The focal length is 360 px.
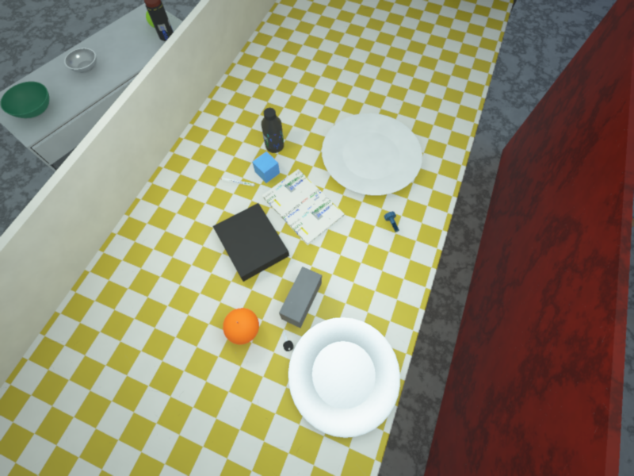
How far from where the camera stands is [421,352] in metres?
1.452

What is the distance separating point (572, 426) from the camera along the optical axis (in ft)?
2.169

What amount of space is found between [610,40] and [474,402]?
3.921 ft

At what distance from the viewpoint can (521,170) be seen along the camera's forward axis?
4.799ft

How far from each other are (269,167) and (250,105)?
0.880 feet

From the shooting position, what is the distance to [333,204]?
899mm

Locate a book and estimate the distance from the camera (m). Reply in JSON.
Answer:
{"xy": [303, 206], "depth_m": 0.896}

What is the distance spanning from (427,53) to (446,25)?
155 mm

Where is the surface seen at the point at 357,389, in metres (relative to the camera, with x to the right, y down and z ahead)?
(0.084, 0.312, 0.731)

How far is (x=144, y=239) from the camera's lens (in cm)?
86.7

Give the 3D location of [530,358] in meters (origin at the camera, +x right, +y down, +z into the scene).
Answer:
(0.529, 0.299, 0.882)

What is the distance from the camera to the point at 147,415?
71.3cm

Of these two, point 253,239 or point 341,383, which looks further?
point 253,239

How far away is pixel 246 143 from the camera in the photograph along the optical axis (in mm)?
987

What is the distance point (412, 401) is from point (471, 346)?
31.6 cm

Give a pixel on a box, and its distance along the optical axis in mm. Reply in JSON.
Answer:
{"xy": [251, 241], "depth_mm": 832}

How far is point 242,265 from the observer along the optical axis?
0.808 meters

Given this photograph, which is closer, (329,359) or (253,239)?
(329,359)

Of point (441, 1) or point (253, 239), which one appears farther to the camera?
point (441, 1)

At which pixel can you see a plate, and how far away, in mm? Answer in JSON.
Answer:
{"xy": [344, 377], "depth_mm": 740}
